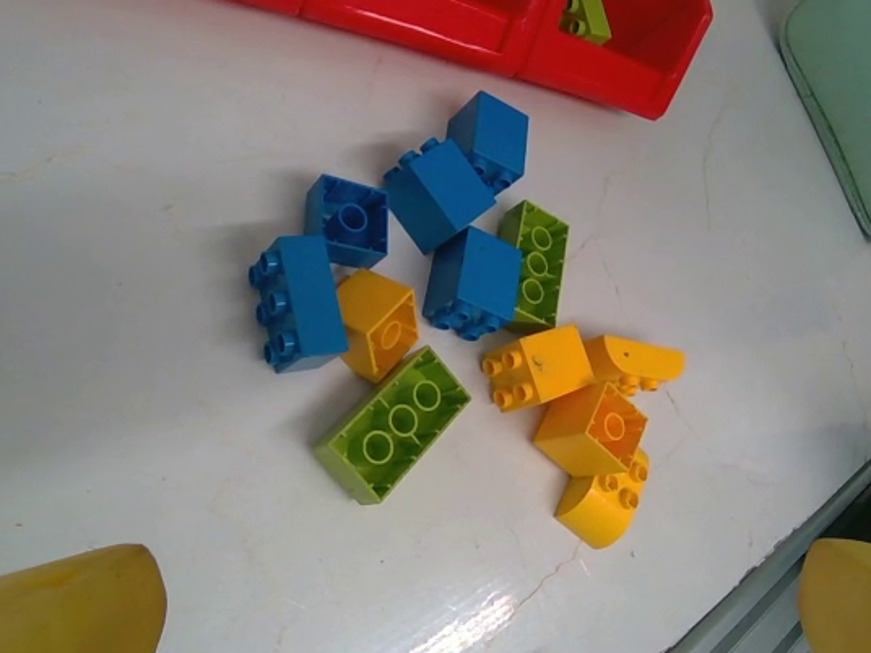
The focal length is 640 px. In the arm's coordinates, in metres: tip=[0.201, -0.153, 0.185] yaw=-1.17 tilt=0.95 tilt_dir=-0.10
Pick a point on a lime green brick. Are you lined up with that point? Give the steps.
Lime green brick: at (585, 21)
Going straight down, the gripper lands at: (211, 571)
Gap right in the picture ~ 0.170 m
Gap up in the picture ~ 0.315 m
Picture right, in the arm's axes = (cos(yaw), sin(yaw)) = (cos(-1.17), sin(-1.17)) = (0.390, -0.921)
Picture up, in the arm's axes = (-sin(yaw), cos(yaw)) = (0.921, 0.390)
Move = gap right * picture right + gap up * picture up = 0.170 * (0.390, -0.921) + 0.315 * (0.921, 0.390) = (0.356, -0.034) m
Target = tip + move = (0.201, -0.153) + (0.356, -0.034) = (0.557, -0.187) m
Length of the move = sqrt(0.356**2 + (-0.034)**2) = 0.358 m
Lined up (within 0.02 m)? 0.358 >= 0.02, so no
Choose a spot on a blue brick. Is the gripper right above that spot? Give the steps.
Blue brick: at (299, 314)
Going straight down, the gripper lands at: (211, 571)
Gap right in the picture ~ 0.014 m
Gap up in the picture ~ 0.091 m
Picture right, in the arm's axes = (cos(yaw), sin(yaw)) = (cos(-1.17), sin(-1.17)) = (0.390, -0.921)
Picture up, in the arm's axes = (-sin(yaw), cos(yaw)) = (0.921, 0.390)
Move = gap right * picture right + gap up * picture up = 0.014 * (0.390, -0.921) + 0.091 * (0.921, 0.390) = (0.089, 0.023) m
Target = tip + move = (0.201, -0.153) + (0.089, 0.023) = (0.290, -0.130) m
Length of the move = sqrt(0.089**2 + 0.023**2) = 0.092 m
Lined up (within 0.02 m)? 0.092 >= 0.02, so no
